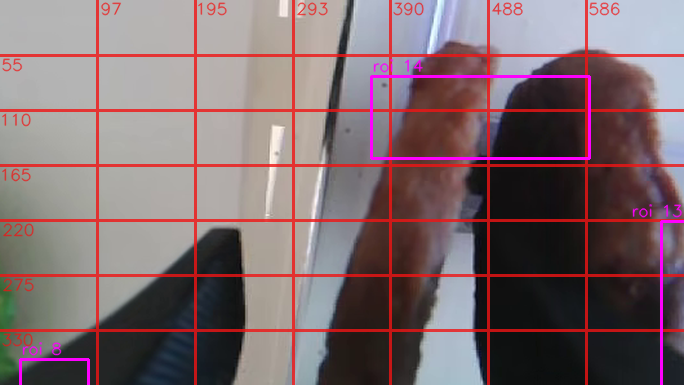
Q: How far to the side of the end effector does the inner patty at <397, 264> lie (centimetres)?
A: right by 0.6
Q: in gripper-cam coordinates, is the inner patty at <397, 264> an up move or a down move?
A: up
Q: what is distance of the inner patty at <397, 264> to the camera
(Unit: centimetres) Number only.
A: 9.7
